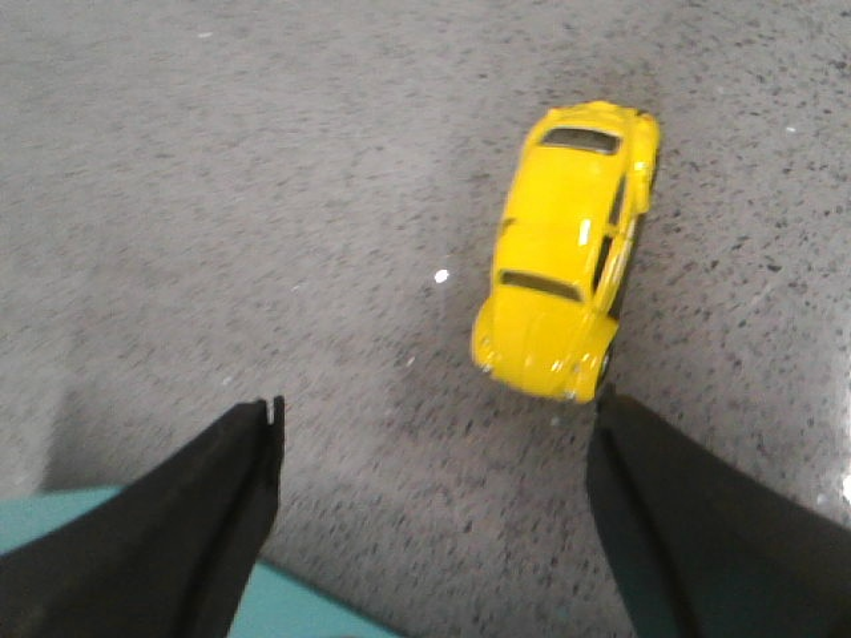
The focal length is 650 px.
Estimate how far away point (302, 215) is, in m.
0.30
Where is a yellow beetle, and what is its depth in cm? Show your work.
Pixel: (545, 328)
Edges: (528, 392), (604, 102)
Span in the image = √((604 − 528)² + (392 − 102)²) = 300 px
True span ≈ 10.4 cm
Distance from the camera = focal length × true span / span in the image = 650 × 10.4 / 300 = 22.5 cm
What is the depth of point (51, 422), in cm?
35.8
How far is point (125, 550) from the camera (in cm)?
6.9
